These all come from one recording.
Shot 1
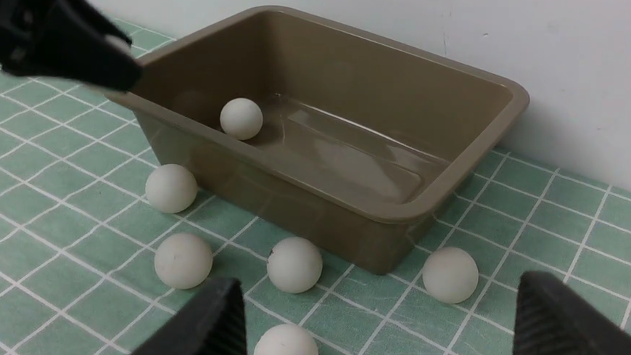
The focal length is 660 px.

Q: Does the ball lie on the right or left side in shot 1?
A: Left
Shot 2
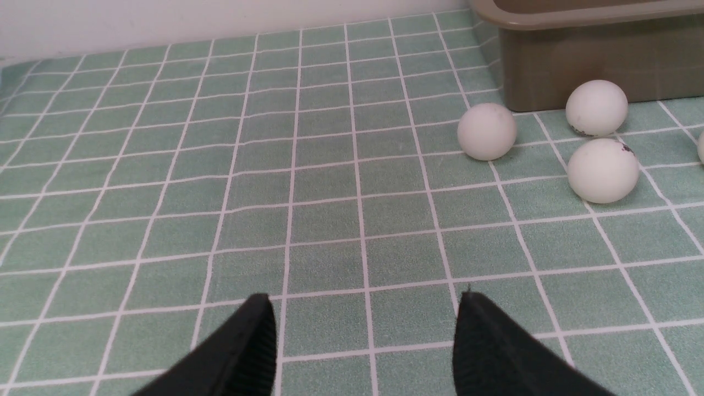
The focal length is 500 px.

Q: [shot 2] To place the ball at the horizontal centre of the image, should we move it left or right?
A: Left
